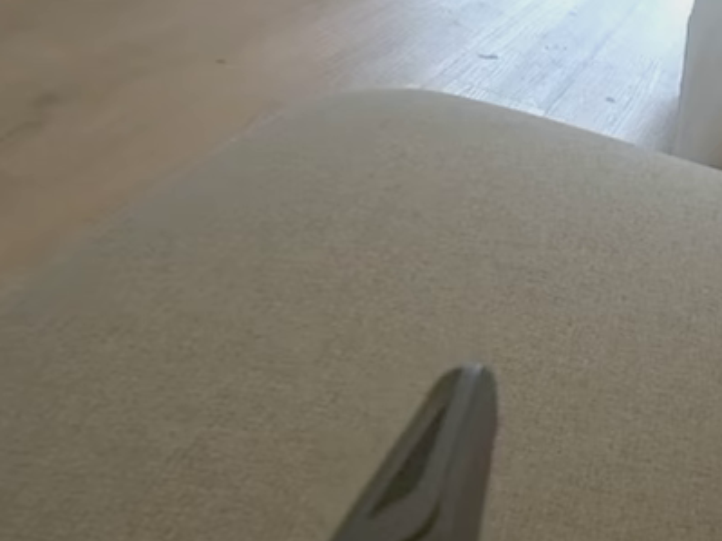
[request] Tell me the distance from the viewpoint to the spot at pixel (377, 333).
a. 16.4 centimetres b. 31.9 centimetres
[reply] b
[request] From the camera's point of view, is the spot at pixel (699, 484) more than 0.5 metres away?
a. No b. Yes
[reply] a
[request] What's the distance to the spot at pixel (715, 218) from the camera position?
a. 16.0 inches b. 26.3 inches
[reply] a
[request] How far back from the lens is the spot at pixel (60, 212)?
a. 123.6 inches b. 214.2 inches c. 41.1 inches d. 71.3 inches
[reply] c
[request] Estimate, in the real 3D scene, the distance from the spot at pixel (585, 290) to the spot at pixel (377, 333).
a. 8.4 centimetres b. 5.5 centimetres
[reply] a
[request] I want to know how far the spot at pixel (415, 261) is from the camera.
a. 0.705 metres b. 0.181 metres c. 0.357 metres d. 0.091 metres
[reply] c
